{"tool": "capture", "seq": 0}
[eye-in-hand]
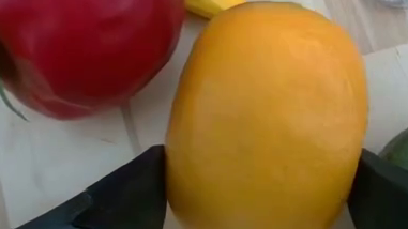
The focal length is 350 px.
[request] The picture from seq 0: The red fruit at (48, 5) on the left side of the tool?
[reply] Yep.
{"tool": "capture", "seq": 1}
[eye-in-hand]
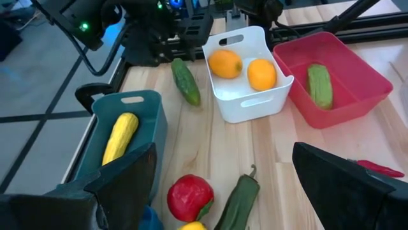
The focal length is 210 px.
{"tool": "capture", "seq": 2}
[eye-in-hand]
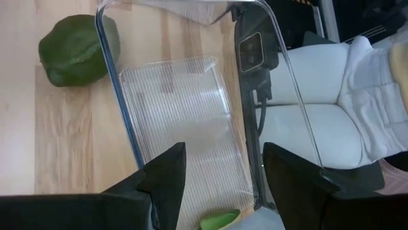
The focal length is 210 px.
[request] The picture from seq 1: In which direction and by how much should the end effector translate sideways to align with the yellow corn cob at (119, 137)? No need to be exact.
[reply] Left by 176 mm.
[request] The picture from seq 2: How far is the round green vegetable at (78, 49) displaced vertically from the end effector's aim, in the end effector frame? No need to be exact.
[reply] Up by 50 mm.
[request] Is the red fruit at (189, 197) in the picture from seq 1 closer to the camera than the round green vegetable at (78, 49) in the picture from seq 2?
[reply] Nope.
